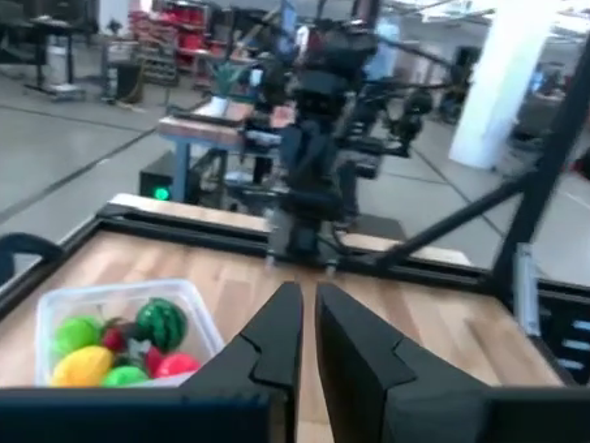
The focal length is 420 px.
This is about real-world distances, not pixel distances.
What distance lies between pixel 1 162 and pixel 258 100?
264.6 centimetres

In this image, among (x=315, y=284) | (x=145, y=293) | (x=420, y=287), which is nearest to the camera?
(x=145, y=293)

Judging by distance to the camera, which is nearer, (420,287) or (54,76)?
(420,287)

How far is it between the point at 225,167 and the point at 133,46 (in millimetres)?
3455

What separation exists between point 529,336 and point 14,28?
6.098 m

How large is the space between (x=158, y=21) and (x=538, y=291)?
5.355m

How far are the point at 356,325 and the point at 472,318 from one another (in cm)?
67.9

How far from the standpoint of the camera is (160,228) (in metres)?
0.752

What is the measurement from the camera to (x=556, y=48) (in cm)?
457.9

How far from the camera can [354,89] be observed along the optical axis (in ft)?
1.837

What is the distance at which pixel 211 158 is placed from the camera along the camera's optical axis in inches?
96.32

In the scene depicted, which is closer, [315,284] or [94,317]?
[94,317]

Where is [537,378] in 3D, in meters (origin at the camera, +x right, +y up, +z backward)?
(0.325, -0.212, -0.573)

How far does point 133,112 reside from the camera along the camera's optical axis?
17.042 ft

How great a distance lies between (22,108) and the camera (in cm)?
476.0

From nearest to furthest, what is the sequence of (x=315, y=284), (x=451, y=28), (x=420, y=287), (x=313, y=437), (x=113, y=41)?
1. (x=313, y=437)
2. (x=315, y=284)
3. (x=420, y=287)
4. (x=451, y=28)
5. (x=113, y=41)

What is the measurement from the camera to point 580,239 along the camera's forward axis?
3.646 meters

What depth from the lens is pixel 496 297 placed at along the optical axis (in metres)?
0.768

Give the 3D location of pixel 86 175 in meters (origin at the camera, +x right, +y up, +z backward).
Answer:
(-1.673, 0.371, -3.306)

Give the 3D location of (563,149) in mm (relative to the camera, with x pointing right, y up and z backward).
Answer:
(413, 111, -666)

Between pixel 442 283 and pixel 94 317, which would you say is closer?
pixel 94 317

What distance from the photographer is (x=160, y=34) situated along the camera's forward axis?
505.7 cm

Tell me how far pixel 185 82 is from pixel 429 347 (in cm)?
532.1
